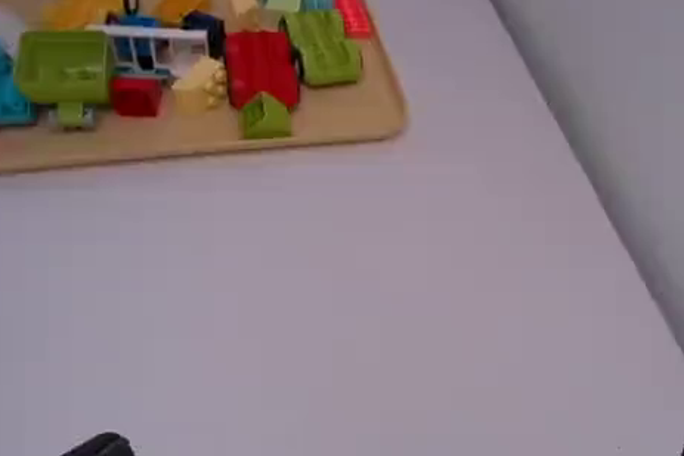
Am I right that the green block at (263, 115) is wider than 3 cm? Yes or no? yes
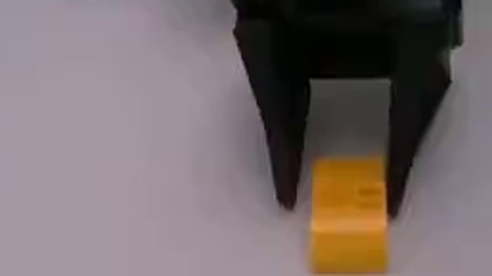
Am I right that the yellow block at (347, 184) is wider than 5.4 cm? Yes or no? no
